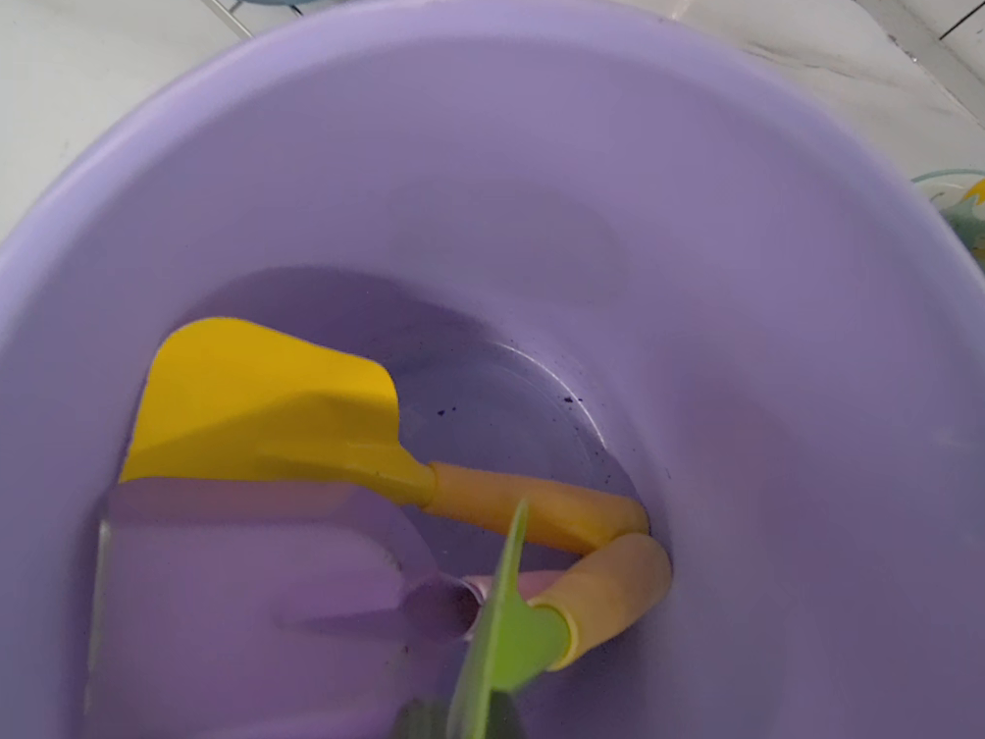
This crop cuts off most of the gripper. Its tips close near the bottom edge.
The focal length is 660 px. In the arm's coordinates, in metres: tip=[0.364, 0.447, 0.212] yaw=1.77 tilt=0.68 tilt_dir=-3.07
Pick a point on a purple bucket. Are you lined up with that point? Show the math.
Purple bucket: pixel (559, 23)
Where the gripper would land if it went straight down: (417, 583)
Gap right in the image ≈ 0.015 m
Gap up in the image ≈ 0.104 m
Image right, in the arm's axes = (cos(yaw), sin(yaw)) = (cos(1.77), sin(1.77)) = (-0.198, 0.980)
Image up, in the arm's axes = (-sin(yaw), cos(yaw)) = (-0.980, -0.198)
Move = gap right × image right + gap up × image up = 0.015 × (-0.198, 0.980) + 0.104 × (-0.980, -0.198) = (-0.105, -0.006) m
New position = tip + move = (0.364, 0.447) + (-0.105, -0.006) = (0.259, 0.441) m
Length of the move = √((-0.105)² + (-0.006)²) = 0.105 m
Lined up (within 0.02 m)? 0.105 ≥ 0.02, so no
